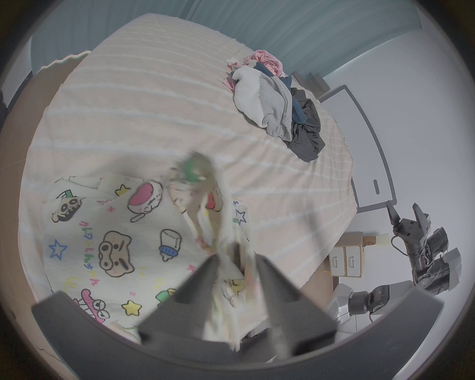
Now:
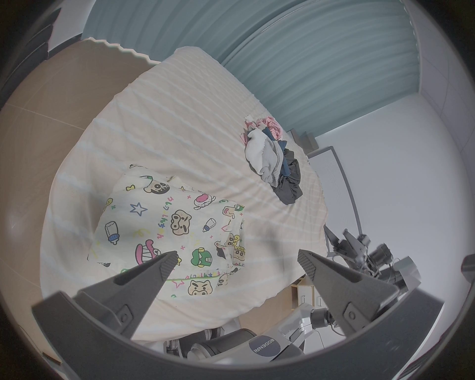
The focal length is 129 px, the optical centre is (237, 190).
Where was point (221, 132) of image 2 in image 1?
[190, 82]
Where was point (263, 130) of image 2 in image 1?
[255, 66]
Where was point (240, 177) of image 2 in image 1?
[233, 137]
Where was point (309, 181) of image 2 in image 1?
[328, 129]
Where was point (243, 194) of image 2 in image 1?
[241, 162]
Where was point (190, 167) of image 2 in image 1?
[139, 147]
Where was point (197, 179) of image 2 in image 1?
[153, 161]
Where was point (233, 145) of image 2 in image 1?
[213, 95]
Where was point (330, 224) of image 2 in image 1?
[356, 175]
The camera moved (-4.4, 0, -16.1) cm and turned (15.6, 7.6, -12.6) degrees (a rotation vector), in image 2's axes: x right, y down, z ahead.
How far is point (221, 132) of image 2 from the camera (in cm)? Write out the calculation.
In image 1: (190, 82)
Lens distortion: too large to triangulate
Depth ≈ 48.3 cm
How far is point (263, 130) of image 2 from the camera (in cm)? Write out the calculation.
In image 1: (255, 66)
Lens distortion: too large to triangulate
Depth ≈ 61.8 cm
